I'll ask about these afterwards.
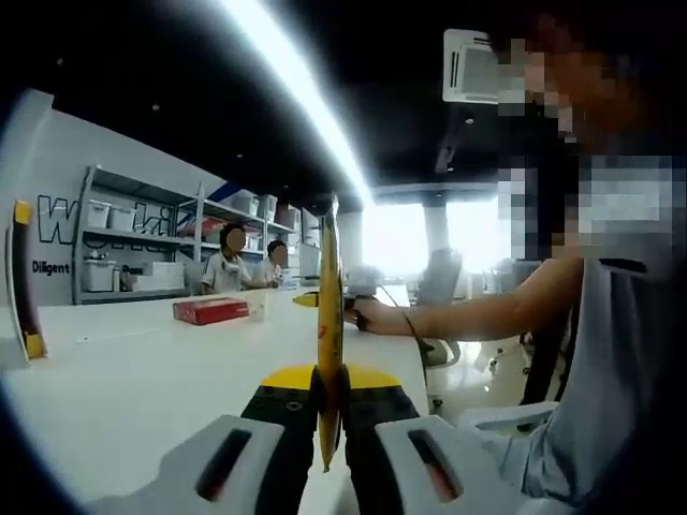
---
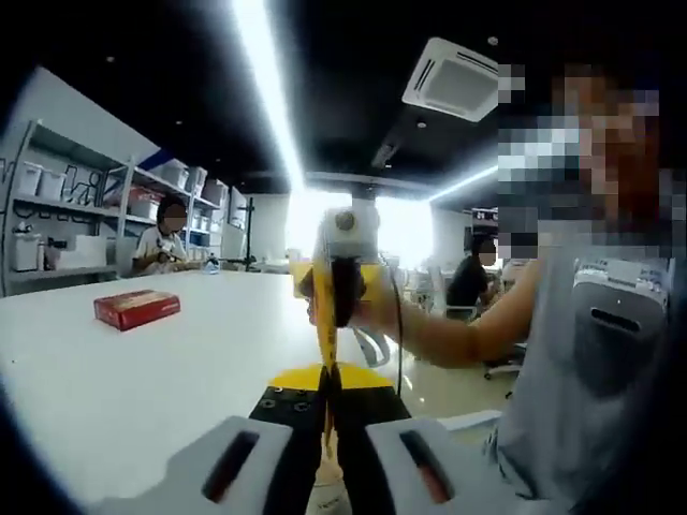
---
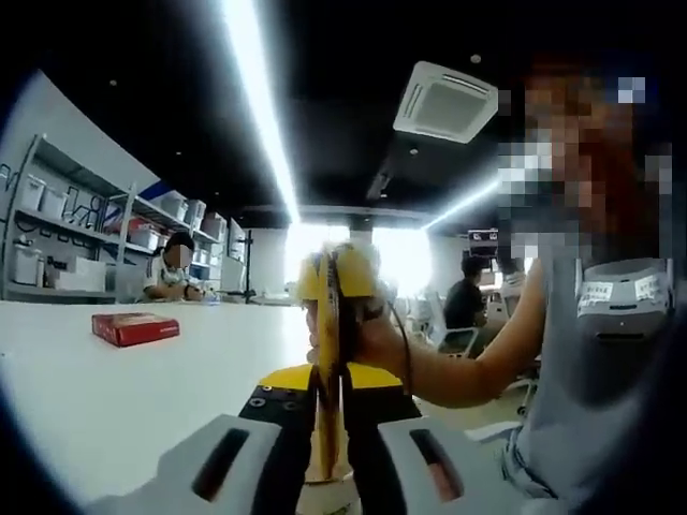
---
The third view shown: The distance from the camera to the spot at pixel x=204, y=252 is 362 cm.
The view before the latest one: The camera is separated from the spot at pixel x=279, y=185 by 475 cm.
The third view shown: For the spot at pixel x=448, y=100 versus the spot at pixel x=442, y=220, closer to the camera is the spot at pixel x=448, y=100.
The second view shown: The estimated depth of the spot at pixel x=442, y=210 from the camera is 478 cm.
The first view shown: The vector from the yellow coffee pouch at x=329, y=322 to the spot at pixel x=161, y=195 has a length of 310 cm.
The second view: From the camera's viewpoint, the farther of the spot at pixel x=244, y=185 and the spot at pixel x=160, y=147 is the spot at pixel x=244, y=185.
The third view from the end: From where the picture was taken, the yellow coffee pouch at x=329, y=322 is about 10 cm away.
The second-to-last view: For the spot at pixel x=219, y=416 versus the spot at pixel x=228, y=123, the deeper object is the spot at pixel x=228, y=123.
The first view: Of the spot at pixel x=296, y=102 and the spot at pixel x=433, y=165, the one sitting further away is the spot at pixel x=433, y=165.
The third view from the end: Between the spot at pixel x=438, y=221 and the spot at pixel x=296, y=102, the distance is 358 cm.
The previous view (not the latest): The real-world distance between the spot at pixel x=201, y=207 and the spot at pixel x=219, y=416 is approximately 438 cm.
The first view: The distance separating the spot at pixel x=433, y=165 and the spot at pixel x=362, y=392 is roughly 421 cm.
